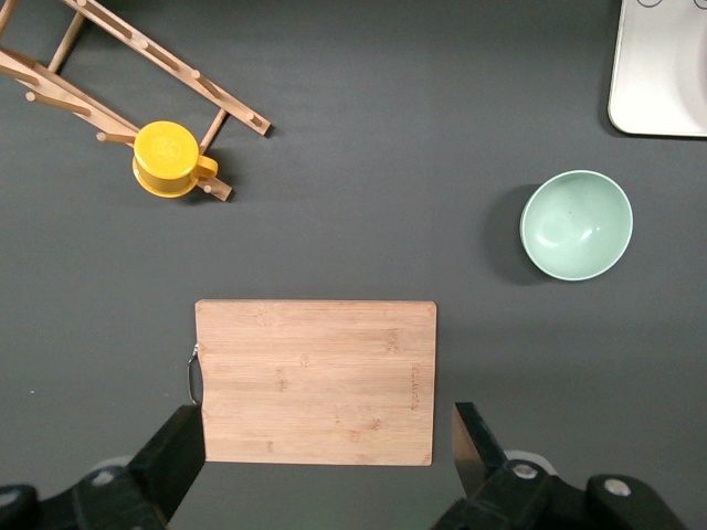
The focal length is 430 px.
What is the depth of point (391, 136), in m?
0.568
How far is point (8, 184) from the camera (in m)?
0.590
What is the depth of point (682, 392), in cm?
59.9
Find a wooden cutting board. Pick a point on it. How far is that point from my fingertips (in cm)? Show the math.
Where the fingertips would meet: pixel (330, 431), depth ~ 16.4 cm
Wooden cutting board: pixel (313, 381), depth ~ 60.4 cm
Ahead = object depth - fingertip depth = 60.4 - 16.4 = 44.0 cm
Right of the fingertips ~ -5.1 cm
Down from the fingertips ~ 9.6 cm
Straight-line distance = sqrt(ahead**2 + right**2 + down**2) = sqrt(44.0**2 + (-5.1)**2 + 9.6**2) = 45.3 cm
